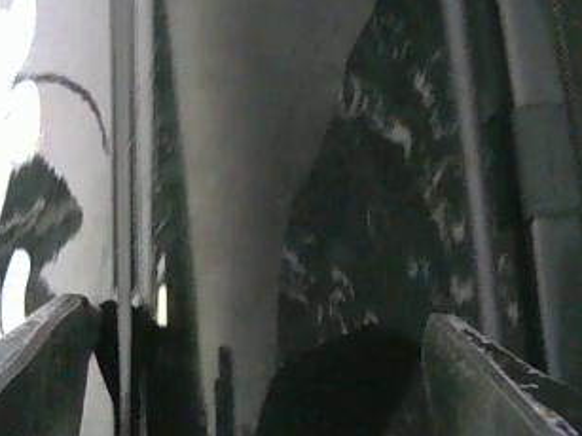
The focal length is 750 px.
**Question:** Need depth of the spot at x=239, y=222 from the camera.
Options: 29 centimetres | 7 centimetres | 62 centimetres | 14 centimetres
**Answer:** 14 centimetres

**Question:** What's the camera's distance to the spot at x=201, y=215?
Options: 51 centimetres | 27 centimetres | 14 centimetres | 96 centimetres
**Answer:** 14 centimetres

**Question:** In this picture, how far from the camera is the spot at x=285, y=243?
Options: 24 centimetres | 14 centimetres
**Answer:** 14 centimetres

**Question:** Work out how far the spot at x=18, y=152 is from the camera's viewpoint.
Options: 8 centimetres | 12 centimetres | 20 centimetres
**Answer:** 20 centimetres

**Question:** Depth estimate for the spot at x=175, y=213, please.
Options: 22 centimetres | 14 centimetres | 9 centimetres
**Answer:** 14 centimetres

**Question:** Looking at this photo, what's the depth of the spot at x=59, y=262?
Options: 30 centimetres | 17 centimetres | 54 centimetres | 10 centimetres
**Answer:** 17 centimetres

